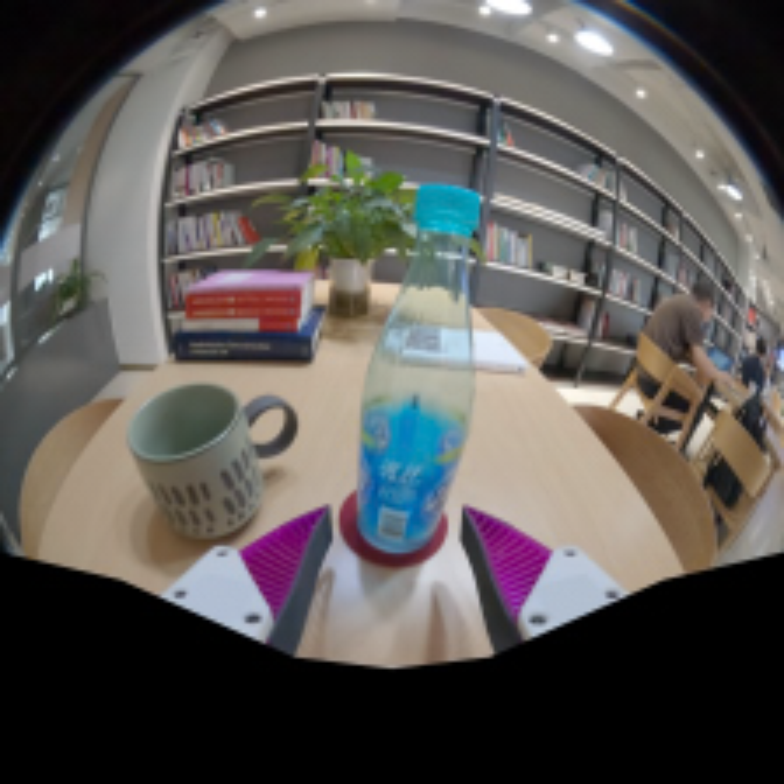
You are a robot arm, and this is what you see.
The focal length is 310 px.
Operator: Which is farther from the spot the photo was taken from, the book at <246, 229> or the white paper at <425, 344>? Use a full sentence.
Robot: Between the book at <246, 229> and the white paper at <425, 344>, the object deeper in the scene is the book.
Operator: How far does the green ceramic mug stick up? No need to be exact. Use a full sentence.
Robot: The green ceramic mug rises 94 mm from the tabletop.
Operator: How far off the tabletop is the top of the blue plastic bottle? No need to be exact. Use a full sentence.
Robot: The top of the blue plastic bottle is 228 mm above the tabletop.
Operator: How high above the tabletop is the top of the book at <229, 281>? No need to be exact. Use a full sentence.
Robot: The top of the book at <229, 281> is 123 mm above the tabletop.
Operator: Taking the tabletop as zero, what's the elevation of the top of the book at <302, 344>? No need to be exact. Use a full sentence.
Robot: Measured up from the tabletop, the highest point of the book at <302, 344> is at 47 mm.
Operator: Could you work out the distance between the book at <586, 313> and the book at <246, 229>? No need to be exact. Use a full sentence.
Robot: In the real scene, the book at <586, 313> and the book at <246, 229> are separated by 2559 mm, point to point.
